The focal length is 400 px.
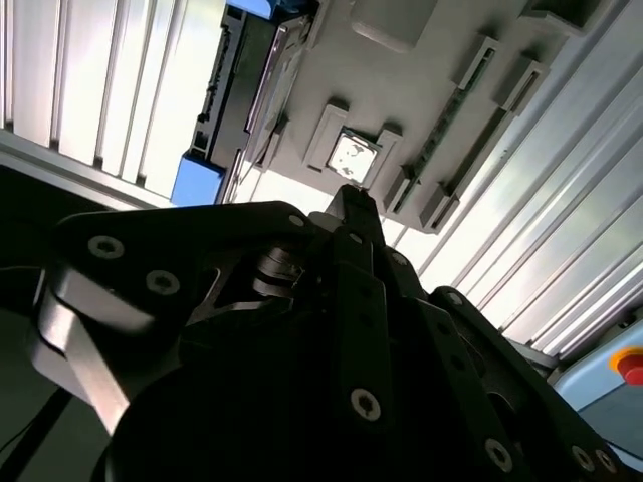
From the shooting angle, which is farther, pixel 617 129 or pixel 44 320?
pixel 617 129

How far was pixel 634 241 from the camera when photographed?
361mm

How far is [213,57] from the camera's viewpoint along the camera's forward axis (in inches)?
12.09

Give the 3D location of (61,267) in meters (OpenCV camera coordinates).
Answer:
(-0.046, 0.005, 0.070)

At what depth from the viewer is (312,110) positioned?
0.313 metres

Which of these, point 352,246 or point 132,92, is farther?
point 132,92

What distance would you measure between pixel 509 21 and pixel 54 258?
311 mm

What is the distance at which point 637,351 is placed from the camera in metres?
0.380

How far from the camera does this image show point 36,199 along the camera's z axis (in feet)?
1.270

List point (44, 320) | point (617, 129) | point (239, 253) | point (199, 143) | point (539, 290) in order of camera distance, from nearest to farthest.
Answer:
1. point (44, 320)
2. point (239, 253)
3. point (199, 143)
4. point (617, 129)
5. point (539, 290)

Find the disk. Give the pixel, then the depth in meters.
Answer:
(239, 95), 0.167 meters

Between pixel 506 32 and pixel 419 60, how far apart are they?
6.2 cm

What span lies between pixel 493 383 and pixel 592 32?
29.8 cm

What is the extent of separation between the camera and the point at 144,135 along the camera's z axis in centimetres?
34.5

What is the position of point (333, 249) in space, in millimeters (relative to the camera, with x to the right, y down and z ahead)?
(4, 3, 112)

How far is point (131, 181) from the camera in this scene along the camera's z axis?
370 millimetres

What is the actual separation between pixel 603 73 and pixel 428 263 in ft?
0.678

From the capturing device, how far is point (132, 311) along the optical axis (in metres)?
0.068
